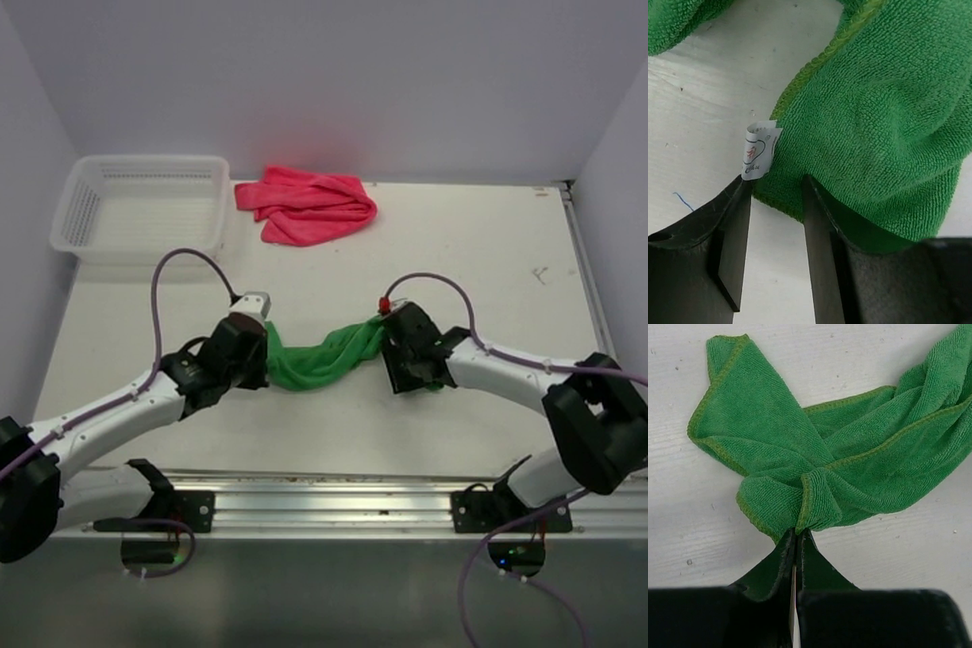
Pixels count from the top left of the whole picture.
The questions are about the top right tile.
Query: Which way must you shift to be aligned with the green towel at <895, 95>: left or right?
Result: right
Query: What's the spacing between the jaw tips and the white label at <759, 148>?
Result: about 2.6 centimeters
